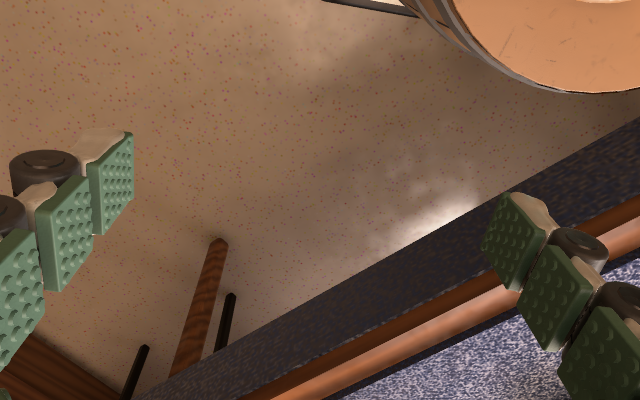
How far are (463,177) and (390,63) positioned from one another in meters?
0.40

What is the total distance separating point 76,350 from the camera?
64.84 inches

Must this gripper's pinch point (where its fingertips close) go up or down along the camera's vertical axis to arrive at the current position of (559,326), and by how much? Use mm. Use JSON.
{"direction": "down", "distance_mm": 33}

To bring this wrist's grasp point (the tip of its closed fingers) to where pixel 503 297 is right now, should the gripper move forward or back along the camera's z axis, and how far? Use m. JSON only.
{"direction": "forward", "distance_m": 0.410}

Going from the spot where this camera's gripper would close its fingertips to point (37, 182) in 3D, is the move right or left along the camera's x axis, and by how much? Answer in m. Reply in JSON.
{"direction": "left", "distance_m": 0.065}

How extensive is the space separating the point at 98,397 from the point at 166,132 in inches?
41.36

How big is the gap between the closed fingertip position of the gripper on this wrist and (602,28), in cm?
39.6

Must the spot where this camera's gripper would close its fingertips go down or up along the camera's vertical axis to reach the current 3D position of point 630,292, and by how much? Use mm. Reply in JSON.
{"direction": "down", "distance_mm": 24}

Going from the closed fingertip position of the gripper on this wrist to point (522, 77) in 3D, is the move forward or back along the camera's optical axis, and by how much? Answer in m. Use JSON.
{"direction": "forward", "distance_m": 0.300}

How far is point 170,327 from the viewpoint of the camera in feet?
5.25

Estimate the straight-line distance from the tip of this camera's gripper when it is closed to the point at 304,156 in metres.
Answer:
1.14

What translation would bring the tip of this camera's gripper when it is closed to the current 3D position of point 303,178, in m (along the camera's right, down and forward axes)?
(-0.047, -0.059, 1.169)

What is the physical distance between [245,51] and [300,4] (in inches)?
6.83

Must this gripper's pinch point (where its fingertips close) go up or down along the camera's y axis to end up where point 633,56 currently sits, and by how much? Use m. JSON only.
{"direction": "up", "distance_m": 0.130}

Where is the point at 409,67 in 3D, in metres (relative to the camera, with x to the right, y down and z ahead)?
(0.224, -0.332, 1.166)

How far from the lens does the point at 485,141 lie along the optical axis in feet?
4.17

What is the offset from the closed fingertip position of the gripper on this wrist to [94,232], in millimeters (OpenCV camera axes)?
(-61, 11, -22)

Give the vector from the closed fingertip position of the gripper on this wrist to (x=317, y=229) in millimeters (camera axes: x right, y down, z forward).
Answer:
(-7, 91, 1258)

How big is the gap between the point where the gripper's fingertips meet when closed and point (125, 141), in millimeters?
60

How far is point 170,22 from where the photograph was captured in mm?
1101
